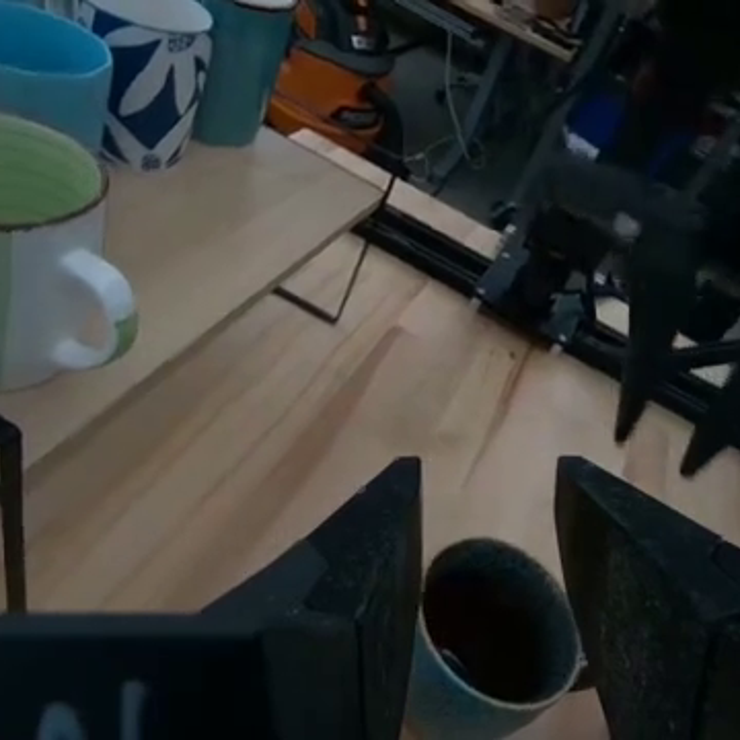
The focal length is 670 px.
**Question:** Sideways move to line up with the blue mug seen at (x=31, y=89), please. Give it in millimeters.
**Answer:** Maybe 219 millimeters to the left.

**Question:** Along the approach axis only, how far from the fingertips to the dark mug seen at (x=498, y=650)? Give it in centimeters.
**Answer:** Approximately 24.4 centimeters.

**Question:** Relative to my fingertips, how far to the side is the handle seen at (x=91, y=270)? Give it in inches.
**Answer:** It comes to 5.9 inches to the left.

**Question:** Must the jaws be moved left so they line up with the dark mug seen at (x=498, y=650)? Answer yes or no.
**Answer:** no

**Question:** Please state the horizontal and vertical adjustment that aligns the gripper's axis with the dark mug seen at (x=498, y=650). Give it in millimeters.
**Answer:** You'd move 29 millimeters to the right and 255 millimeters down.

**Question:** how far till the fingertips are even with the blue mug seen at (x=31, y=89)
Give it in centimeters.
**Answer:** Roughly 27.2 centimeters.

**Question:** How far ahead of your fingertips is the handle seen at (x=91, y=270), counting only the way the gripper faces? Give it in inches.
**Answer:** Approximately 6.6 inches.

